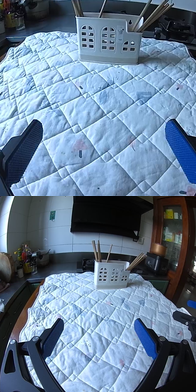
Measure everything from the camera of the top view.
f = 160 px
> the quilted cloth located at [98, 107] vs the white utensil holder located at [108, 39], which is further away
The white utensil holder
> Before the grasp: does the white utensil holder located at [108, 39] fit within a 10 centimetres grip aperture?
Nope
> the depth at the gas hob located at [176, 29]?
About 83.7 centimetres
